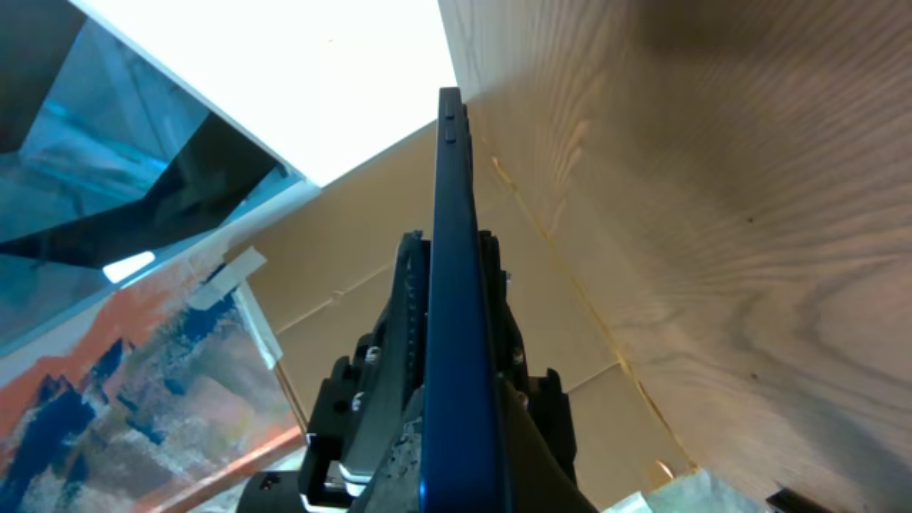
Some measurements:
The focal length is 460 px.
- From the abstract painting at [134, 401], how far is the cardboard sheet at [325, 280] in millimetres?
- 463 mm
